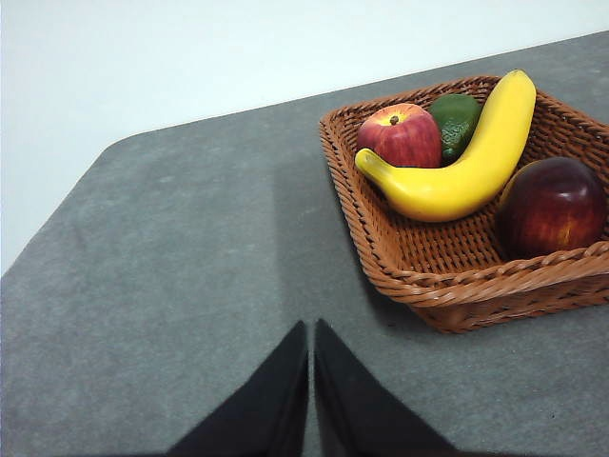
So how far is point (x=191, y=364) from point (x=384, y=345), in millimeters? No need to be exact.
Around 123 millimetres, point to point.

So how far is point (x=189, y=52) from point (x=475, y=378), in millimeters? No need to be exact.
Around 598 millimetres, point to point.

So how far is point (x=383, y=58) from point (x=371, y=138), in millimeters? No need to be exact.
Around 396 millimetres, point to point.

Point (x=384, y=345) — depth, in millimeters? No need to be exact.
That's 261 millimetres.

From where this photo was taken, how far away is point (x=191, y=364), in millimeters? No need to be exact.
Estimated at 277 millimetres.

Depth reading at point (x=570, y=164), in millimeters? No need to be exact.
Estimated at 259 millimetres.

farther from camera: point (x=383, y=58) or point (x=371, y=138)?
Point (x=383, y=58) is further.

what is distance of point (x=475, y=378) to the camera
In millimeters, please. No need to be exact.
It's 231 millimetres away.

